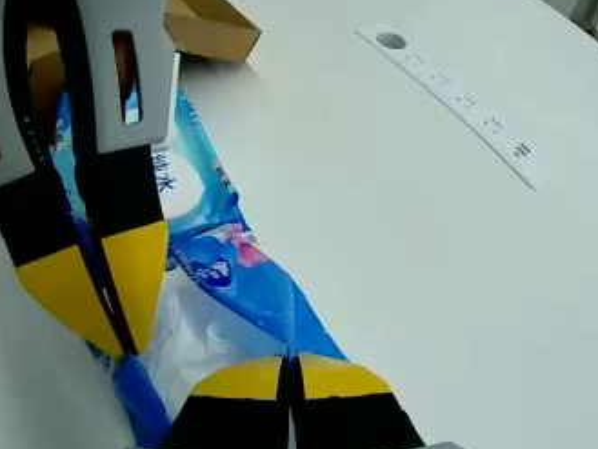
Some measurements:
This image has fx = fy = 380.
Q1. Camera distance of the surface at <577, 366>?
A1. I'd estimate 23.0 centimeters.

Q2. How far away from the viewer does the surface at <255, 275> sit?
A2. About 15.9 centimeters from the camera.

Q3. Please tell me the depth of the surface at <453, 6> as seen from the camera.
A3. It's roughly 52.6 centimeters from the lens.

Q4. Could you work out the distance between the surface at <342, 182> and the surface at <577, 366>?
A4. approx 24.9 centimeters

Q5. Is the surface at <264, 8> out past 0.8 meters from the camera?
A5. no

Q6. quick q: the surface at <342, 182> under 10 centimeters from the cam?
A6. no

